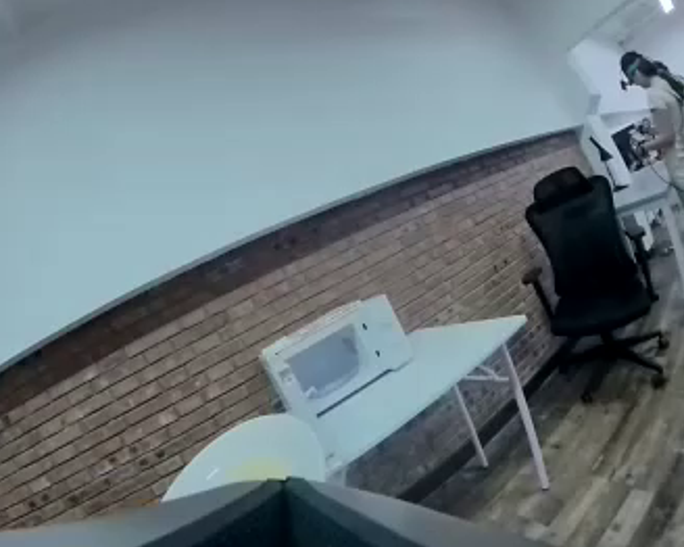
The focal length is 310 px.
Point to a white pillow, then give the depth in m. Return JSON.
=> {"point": null, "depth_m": null}
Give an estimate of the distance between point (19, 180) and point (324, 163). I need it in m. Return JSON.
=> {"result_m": 1.235}
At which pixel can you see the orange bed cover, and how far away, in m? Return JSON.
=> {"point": null, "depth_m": null}
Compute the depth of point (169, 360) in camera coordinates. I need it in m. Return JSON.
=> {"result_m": 1.069}
